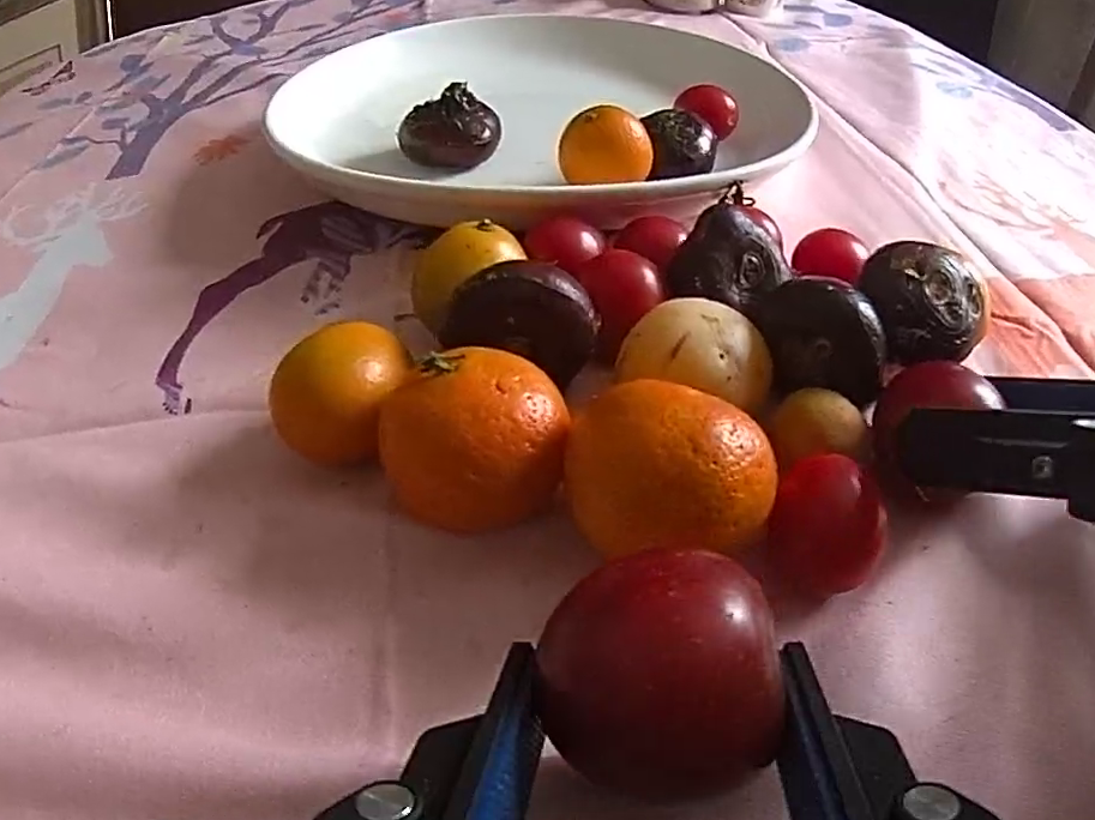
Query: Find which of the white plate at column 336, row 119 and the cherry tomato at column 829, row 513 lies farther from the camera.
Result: The white plate sits farther back.
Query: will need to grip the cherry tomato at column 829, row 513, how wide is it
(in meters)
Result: Roughly 0.027 meters.
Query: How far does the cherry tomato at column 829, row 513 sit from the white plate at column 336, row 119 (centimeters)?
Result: 30.6 centimeters
